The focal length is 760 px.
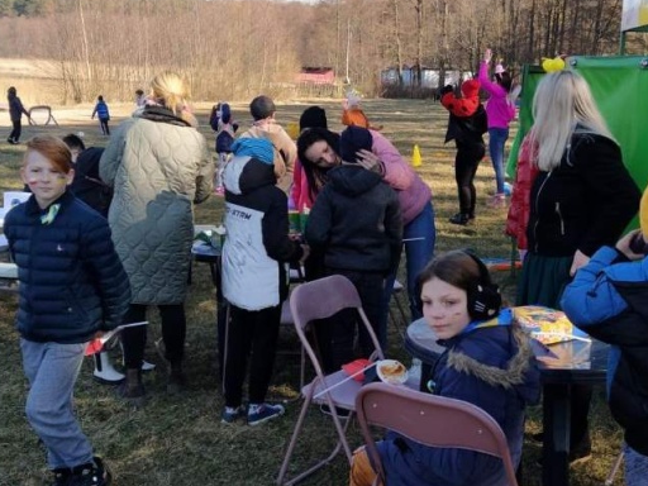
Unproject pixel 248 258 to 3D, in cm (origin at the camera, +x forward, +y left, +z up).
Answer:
(404, 39, -8)

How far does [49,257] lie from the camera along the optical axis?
3304 mm

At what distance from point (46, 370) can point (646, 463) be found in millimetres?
2427

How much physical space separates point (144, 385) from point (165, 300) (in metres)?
0.70

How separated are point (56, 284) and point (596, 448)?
9.15 feet

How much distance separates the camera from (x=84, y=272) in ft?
11.1

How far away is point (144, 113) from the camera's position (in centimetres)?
450

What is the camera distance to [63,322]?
10.9ft

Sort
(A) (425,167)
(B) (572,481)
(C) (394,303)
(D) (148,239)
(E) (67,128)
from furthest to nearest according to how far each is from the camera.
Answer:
(E) (67,128) > (A) (425,167) > (C) (394,303) > (D) (148,239) > (B) (572,481)

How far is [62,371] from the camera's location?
11.0ft

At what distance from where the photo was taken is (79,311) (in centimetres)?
334

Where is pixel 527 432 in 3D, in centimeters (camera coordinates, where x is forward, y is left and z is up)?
(408, -111, -104)

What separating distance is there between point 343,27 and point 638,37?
28.1 m

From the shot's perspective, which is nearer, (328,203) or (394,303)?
(328,203)

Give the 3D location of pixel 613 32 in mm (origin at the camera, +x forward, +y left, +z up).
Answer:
(42170, -16658, 12146)

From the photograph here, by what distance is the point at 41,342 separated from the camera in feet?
11.1

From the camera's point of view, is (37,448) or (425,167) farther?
(425,167)

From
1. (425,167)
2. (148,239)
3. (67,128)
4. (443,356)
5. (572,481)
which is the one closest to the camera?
(443,356)

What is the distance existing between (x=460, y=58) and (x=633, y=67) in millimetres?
45935

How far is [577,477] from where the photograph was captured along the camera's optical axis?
3.64 meters

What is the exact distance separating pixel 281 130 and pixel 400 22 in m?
48.3

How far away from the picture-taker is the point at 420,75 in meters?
47.1
